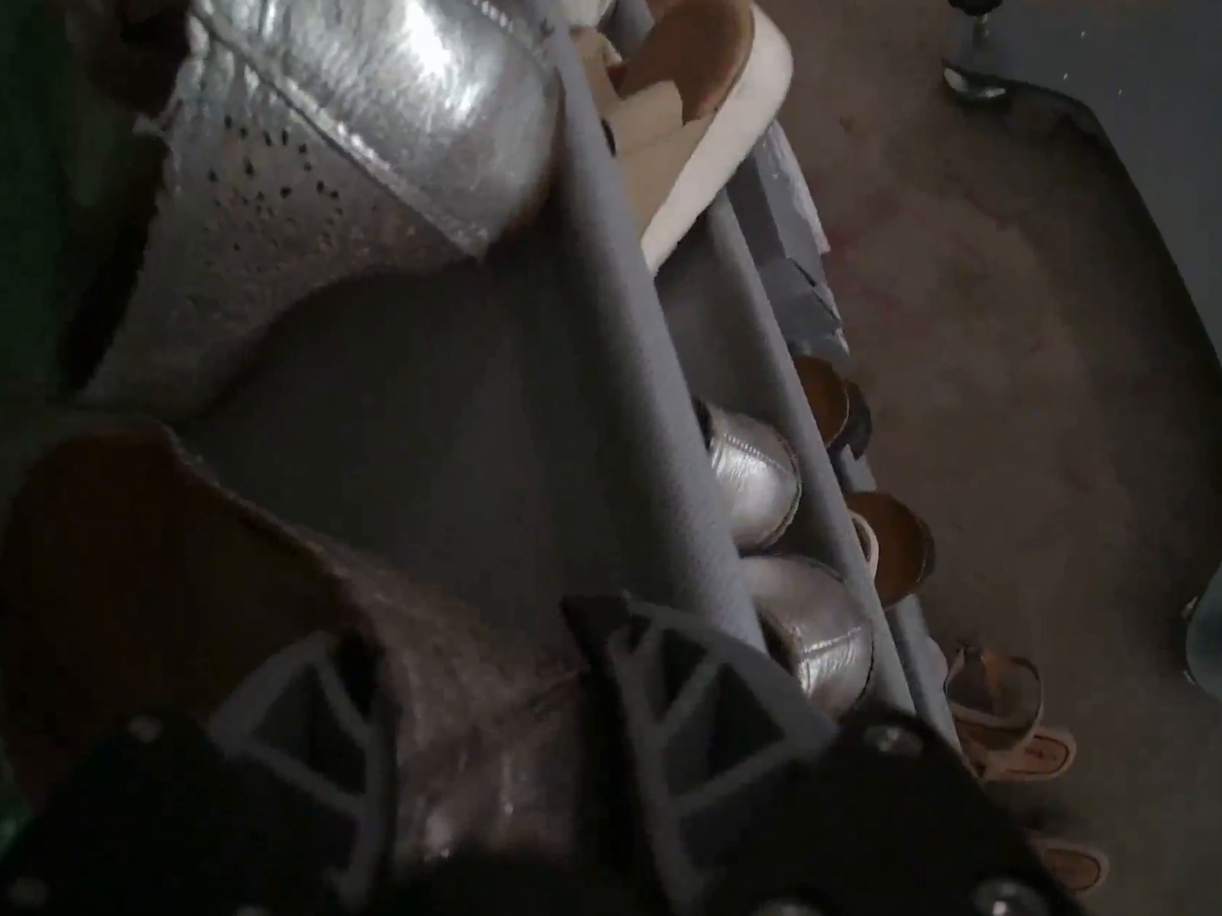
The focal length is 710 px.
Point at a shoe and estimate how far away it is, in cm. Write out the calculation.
Pixel: (359, 119)
Opposite edges: (157, 127), (502, 234)
Apparent size = sqrt((502 - 157)^2 + (234 - 127)^2) = 361 px
Actual size: about 6.6 cm
Depth = focal length * actual size / apparent size = 710 * 6.6 / 361 = 13.0 cm
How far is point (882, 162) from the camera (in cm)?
83.1
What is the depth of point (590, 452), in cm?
13.6
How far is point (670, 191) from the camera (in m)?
0.306
